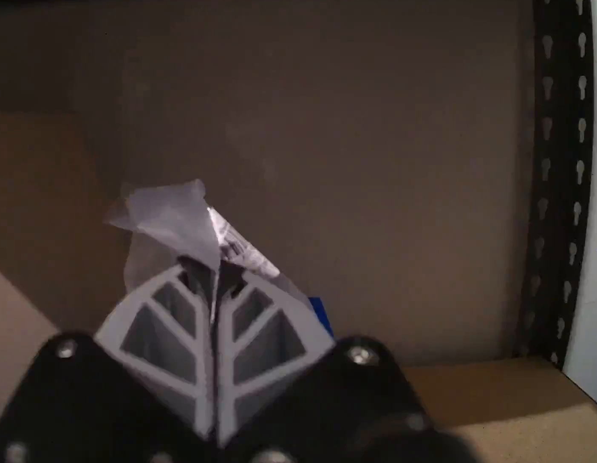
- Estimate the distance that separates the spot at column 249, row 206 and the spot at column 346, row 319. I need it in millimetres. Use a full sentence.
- The spot at column 346, row 319 lies at a distance from the spot at column 249, row 206 of about 147 mm.
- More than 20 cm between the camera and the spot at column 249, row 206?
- yes
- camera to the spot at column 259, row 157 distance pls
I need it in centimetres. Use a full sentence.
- The camera is separated from the spot at column 259, row 157 by 37.7 cm.
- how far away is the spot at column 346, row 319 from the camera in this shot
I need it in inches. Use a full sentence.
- The spot at column 346, row 319 has a depth from the camera of 16.9 in.
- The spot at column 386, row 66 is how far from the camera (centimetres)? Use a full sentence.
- From the viewpoint of this photo, the spot at column 386, row 66 is 36.6 cm away.
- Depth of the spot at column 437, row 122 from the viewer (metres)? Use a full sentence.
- In camera coordinates, the spot at column 437, row 122 has a depth of 0.387 m.
